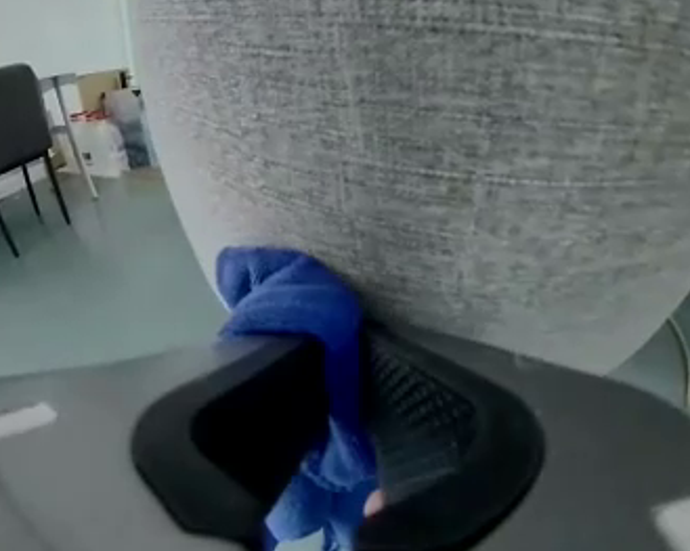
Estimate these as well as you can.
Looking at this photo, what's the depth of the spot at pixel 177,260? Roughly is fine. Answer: 119 cm
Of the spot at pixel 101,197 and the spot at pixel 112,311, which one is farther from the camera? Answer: The spot at pixel 101,197
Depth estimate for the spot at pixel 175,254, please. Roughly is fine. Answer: 123 cm
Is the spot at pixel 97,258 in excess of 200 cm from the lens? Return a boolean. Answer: False
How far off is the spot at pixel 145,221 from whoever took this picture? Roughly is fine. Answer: 145 cm
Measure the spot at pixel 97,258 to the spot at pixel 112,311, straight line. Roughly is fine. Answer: 38 cm
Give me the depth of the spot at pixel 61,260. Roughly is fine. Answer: 113 cm
